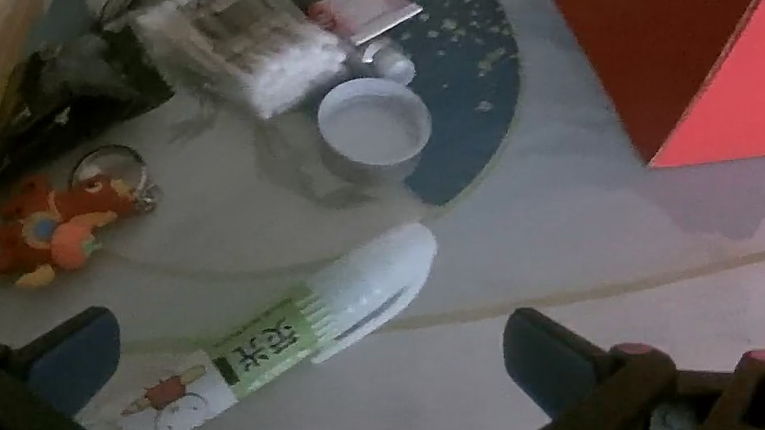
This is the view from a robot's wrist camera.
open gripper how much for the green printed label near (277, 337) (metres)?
0.016 m
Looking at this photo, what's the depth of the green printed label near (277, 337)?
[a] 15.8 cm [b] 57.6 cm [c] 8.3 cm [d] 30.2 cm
[a]
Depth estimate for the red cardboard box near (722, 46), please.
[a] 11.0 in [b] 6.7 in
[b]
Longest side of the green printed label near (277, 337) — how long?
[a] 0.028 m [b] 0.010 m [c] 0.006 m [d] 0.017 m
[a]
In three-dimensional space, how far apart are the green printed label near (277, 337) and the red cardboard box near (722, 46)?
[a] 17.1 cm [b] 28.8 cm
[a]
